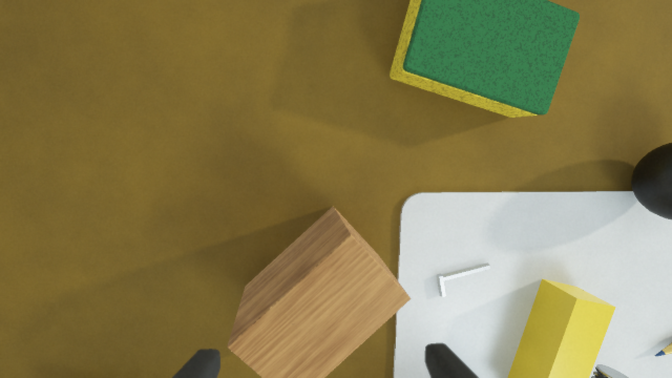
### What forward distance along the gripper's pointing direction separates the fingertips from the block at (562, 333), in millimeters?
123 millimetres ahead.

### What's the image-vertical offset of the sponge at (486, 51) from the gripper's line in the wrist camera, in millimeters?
120 millimetres up in the wrist view.

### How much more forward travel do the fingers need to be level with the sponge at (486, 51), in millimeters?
Around 110 millimetres to go.

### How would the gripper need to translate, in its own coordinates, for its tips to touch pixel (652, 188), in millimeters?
Pixel (652, 188) is 225 millimetres to the right, 36 millimetres up and 126 millimetres forward.

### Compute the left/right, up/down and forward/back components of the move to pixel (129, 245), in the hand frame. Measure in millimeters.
Looks like 127 millimetres to the left, 0 millimetres up and 128 millimetres forward.

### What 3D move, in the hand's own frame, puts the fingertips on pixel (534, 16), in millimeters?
That's 127 millimetres to the right, 142 millimetres up and 112 millimetres forward.

